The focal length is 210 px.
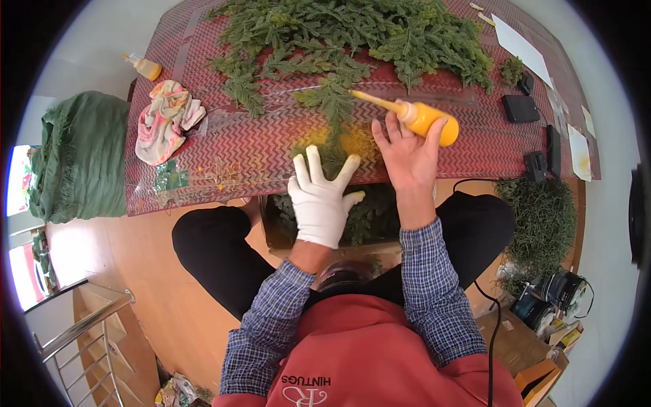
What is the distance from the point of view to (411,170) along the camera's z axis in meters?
0.28

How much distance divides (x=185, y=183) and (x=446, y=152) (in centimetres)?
58.3

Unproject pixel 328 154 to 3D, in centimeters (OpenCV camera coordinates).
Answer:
(0.1, -10.9, 36.0)

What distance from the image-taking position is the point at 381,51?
0.970 feet

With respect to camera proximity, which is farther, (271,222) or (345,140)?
(271,222)

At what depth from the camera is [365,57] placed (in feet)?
1.14

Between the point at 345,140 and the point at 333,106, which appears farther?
the point at 345,140

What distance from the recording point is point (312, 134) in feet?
1.23

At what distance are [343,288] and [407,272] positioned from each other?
28.4cm

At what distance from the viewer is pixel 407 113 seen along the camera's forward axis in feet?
0.79

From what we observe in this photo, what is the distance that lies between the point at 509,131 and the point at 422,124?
36.8 cm

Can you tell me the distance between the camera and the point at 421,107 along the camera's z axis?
0.24 metres

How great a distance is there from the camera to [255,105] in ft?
1.17

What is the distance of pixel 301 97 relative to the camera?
34.9 centimetres

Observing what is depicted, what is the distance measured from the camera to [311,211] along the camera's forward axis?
1.103 feet

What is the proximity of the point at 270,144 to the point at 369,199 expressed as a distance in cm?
29.5

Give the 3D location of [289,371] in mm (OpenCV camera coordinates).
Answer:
(-48, 197, 205)

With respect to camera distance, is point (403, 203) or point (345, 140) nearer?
point (403, 203)

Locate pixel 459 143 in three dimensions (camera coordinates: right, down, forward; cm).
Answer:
(28.2, -15.6, 36.6)

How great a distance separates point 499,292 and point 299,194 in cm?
122.6

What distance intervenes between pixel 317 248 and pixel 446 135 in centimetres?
27.2

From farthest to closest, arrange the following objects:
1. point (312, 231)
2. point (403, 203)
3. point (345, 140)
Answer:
1. point (345, 140)
2. point (312, 231)
3. point (403, 203)

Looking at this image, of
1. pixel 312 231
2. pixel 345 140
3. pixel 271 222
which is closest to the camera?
pixel 312 231
